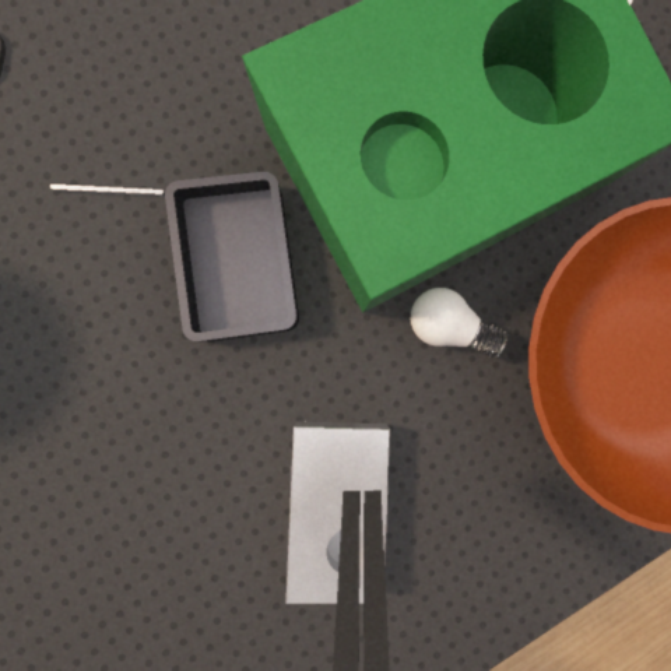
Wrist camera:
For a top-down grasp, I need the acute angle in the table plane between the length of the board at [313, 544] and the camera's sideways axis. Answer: 88°
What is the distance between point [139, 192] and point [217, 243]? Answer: 0.041 m
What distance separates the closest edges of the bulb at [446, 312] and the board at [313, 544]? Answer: 0.040 m
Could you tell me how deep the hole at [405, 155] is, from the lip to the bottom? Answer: 0.009 m
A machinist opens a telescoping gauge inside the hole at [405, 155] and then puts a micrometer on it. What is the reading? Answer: 0.032 m
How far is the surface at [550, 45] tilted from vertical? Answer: 0°
